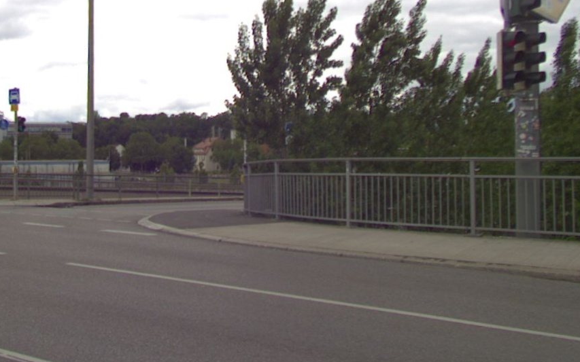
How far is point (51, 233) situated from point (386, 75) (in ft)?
40.6

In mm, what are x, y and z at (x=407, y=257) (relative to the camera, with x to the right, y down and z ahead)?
(1596, 1042, 10317)

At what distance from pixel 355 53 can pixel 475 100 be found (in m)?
11.4

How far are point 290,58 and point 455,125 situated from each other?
12563 mm

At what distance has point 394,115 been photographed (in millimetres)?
22749

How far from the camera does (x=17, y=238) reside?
1264 centimetres

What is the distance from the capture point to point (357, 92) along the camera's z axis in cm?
2166

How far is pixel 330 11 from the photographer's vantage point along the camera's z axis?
1740cm

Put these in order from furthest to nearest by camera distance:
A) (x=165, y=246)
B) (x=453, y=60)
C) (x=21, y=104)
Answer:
(x=453, y=60) → (x=21, y=104) → (x=165, y=246)

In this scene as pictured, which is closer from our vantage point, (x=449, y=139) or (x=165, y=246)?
(x=165, y=246)

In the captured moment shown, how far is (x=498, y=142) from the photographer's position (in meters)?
36.8

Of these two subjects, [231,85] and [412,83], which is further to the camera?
[412,83]

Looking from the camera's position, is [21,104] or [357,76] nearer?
[357,76]

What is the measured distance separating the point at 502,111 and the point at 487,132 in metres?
1.17

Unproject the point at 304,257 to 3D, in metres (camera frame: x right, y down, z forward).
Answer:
(0.19, 1.12, 10.69)

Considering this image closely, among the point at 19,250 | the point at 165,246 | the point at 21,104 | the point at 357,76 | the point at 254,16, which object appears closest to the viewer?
the point at 19,250

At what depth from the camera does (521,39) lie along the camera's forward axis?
35.9ft

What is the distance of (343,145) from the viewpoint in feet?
59.9

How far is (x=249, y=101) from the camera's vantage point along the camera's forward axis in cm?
1742

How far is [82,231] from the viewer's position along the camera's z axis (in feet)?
46.7

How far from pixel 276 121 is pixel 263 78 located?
3.58ft

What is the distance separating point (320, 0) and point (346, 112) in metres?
2.83

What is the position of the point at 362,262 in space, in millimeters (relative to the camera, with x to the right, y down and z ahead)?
(987, 1120, 10243)
